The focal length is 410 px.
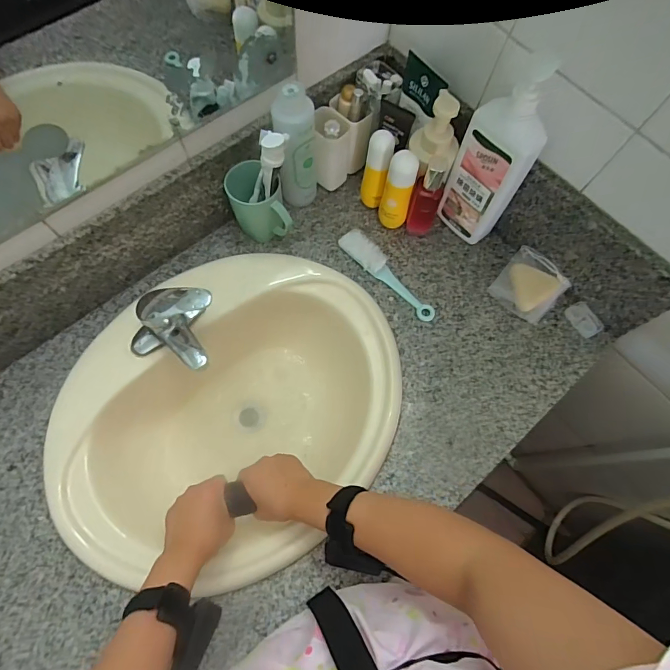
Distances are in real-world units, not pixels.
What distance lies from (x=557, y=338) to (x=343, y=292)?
0.348m

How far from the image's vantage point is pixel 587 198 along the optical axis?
0.559 metres

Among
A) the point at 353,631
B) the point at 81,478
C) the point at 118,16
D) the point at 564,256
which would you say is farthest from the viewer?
the point at 118,16

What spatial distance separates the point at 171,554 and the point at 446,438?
1.271 ft

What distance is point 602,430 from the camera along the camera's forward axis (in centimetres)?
85.6

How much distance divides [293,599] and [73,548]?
29.0 cm

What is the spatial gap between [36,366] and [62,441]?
0.439 ft

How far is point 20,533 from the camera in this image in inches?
21.36

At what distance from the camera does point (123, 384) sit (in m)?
0.613

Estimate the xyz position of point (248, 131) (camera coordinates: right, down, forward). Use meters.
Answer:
(-0.128, -0.302, 0.607)

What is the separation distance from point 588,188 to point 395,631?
0.598 meters

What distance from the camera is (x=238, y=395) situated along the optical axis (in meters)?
0.731

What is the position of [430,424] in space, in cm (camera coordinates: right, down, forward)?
(14.2, 13.3, 60.8)

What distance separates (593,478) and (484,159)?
798 mm

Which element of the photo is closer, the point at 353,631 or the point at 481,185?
the point at 353,631

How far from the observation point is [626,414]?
78.1 centimetres

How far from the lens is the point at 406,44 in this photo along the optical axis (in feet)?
2.155

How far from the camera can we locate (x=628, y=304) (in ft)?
1.961

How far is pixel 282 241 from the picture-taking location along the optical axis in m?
0.713

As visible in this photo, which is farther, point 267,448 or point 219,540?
point 267,448

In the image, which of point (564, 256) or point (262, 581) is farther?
point (564, 256)

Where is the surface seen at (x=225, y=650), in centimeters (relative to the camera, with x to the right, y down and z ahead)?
(-13.6, 39.0, 50.6)

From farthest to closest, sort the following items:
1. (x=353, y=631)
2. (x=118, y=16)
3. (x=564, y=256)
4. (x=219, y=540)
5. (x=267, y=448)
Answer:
(x=118, y=16) → (x=267, y=448) → (x=564, y=256) → (x=219, y=540) → (x=353, y=631)
